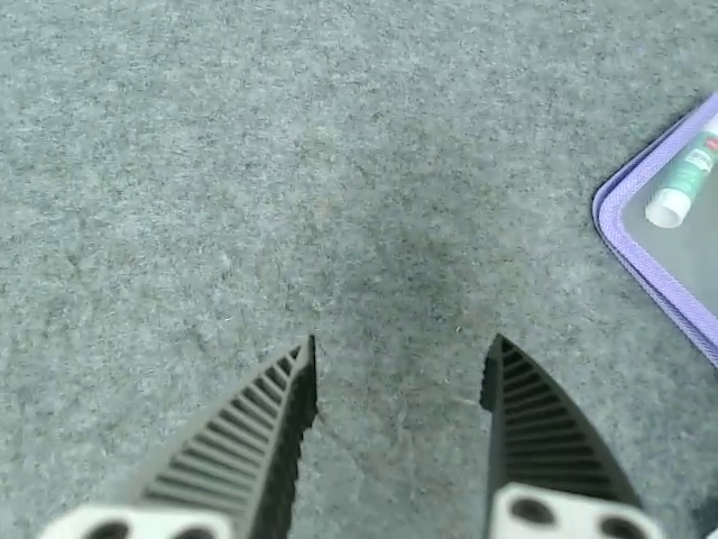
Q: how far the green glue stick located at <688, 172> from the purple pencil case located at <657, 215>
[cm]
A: 3.5
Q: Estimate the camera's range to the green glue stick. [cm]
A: 30.4
